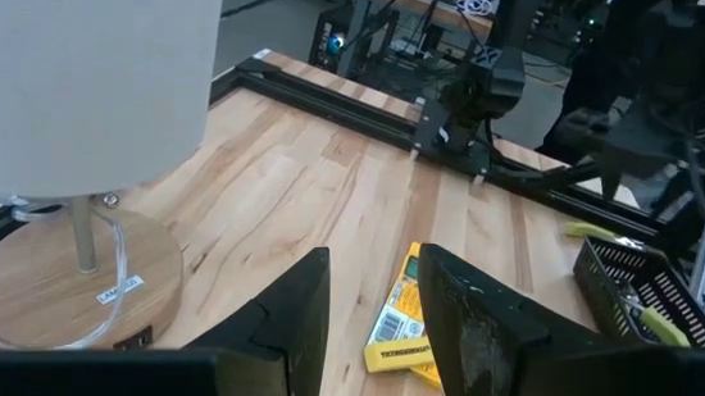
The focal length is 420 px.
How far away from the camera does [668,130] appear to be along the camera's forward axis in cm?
38.3

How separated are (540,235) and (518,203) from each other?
7.2 centimetres

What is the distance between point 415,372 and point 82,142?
30.9 centimetres

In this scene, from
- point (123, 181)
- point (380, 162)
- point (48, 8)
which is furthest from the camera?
point (380, 162)

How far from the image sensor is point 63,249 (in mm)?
322

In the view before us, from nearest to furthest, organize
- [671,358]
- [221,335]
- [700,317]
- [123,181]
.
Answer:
1. [671,358]
2. [221,335]
3. [123,181]
4. [700,317]

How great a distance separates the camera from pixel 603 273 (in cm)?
48.3

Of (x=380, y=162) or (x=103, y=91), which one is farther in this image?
(x=380, y=162)

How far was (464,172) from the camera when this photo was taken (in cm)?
66.3

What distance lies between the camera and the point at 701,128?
377 millimetres

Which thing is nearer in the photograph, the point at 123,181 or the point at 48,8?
the point at 48,8

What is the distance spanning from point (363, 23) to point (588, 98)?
1.089m

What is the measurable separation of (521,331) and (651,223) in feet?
2.563

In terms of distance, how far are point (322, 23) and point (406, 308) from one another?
2334 millimetres

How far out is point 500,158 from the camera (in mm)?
695

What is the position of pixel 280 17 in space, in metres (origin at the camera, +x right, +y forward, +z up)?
(-0.617, 3.475, 1.536)

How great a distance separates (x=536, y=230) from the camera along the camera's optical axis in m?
0.607

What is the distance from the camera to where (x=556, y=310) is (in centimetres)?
48.6

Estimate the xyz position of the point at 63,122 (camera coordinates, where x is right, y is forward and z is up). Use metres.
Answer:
(-0.121, 0.169, 0.032)

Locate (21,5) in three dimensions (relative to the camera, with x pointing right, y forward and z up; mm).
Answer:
(-117, 141, 68)

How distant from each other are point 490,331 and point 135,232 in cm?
35.8

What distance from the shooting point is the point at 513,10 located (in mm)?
551

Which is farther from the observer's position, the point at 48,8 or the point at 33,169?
the point at 33,169
